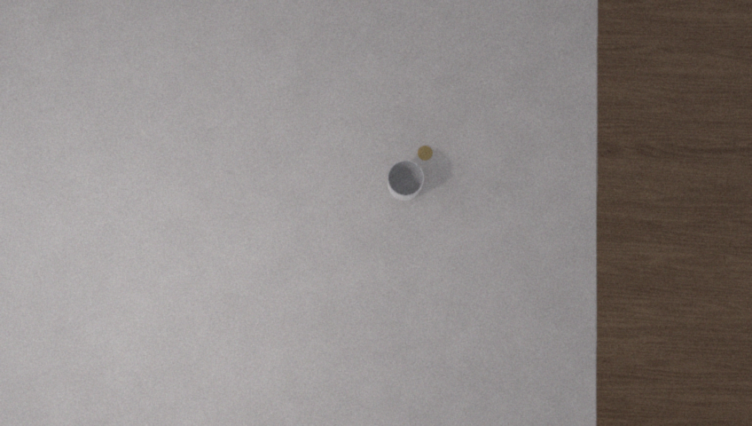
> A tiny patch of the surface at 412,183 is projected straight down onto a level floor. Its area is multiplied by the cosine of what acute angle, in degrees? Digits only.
0
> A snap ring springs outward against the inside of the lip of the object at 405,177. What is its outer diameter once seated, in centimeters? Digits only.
4.7
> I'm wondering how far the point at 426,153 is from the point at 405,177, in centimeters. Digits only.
4.8
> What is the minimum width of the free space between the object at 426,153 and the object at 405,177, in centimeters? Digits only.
2.2
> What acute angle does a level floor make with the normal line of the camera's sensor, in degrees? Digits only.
81
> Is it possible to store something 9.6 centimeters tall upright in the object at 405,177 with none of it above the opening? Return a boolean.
False
